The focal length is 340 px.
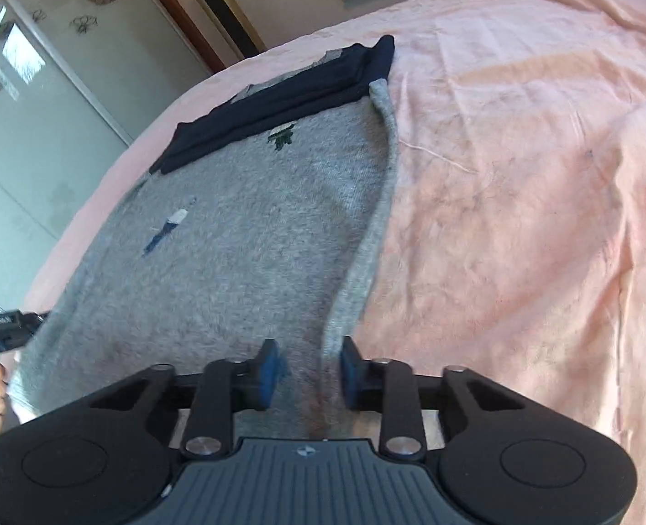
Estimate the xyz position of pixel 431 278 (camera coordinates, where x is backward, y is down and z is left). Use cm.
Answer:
(-15.7, 0.8, -5.2)

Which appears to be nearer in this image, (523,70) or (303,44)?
(523,70)

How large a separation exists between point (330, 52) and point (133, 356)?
1.611 ft

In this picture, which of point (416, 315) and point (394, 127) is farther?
point (394, 127)

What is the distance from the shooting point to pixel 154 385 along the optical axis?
0.077 meters

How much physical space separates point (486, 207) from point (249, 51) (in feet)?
4.683

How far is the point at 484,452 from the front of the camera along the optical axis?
5.2 centimetres

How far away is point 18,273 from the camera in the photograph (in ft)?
2.177

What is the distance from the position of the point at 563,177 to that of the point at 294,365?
179mm

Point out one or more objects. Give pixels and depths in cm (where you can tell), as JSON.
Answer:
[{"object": "pink sheet", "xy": [533, 190], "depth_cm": 15.7}, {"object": "glass wardrobe door", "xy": [13, 112]}]

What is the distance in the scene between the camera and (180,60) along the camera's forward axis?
133.0 cm

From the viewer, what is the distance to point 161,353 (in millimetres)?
206

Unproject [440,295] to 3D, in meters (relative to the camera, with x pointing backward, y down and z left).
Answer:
(-0.150, 0.015, -0.054)

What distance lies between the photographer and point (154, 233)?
0.332m

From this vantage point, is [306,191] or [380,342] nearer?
[380,342]

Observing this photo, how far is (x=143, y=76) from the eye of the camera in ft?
3.700

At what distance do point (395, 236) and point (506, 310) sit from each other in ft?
0.248

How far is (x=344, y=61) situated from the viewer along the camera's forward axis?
374 millimetres
